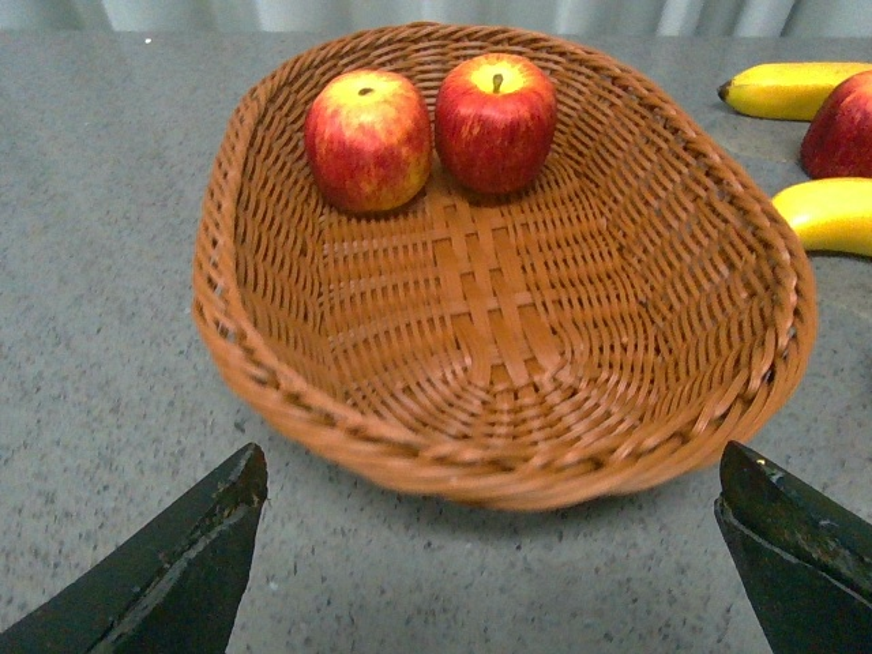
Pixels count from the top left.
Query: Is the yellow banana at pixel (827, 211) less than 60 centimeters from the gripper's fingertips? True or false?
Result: true
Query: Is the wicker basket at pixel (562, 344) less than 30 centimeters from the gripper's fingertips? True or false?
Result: true
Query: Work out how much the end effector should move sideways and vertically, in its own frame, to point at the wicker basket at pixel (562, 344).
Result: 4.8 centimeters to the right / 5.7 centimeters down
